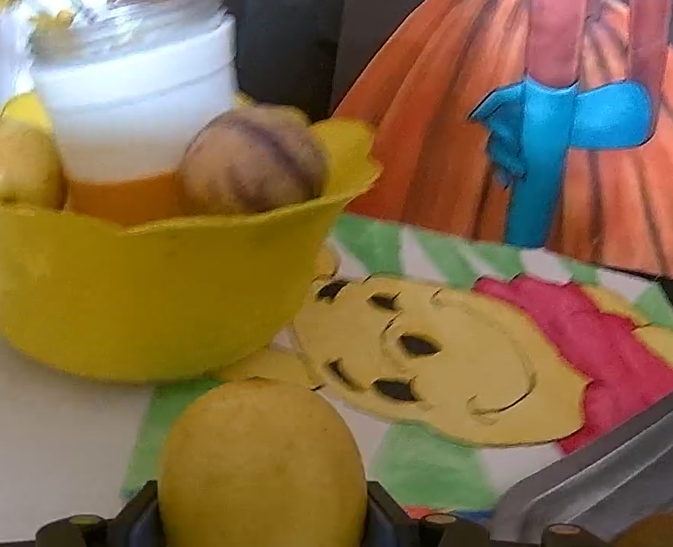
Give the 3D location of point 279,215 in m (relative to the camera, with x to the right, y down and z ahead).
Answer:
(-0.018, -0.019, 0.181)

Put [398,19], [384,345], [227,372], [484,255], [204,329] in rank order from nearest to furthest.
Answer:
[204,329] → [227,372] → [384,345] → [484,255] → [398,19]

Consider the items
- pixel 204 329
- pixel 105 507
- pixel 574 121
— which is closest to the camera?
pixel 105 507

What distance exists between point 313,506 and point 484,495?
0.421 ft

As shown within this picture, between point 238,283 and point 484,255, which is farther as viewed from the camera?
point 484,255

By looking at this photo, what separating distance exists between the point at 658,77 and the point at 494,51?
23.6 centimetres

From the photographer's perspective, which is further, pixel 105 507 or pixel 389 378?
pixel 389 378

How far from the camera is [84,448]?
0.197m

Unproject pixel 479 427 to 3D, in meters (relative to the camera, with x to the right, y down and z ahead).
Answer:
(0.069, 0.070, 0.257)

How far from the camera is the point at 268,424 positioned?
122 millimetres

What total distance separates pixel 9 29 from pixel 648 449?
40.8cm

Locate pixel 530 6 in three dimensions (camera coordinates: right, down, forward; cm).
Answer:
(22.1, -30.1, 56.3)

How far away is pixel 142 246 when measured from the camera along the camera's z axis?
170mm

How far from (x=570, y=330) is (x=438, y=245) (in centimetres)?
11.3

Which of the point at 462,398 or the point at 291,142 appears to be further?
the point at 462,398

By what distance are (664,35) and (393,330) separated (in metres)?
0.580

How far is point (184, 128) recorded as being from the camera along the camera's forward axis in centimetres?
19.5

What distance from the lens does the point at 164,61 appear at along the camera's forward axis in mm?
184

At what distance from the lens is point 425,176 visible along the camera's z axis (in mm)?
651

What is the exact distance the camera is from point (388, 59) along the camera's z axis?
1.902 feet

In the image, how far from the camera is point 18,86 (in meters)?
0.305

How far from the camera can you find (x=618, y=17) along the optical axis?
575 mm

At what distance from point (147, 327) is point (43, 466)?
2.66 inches
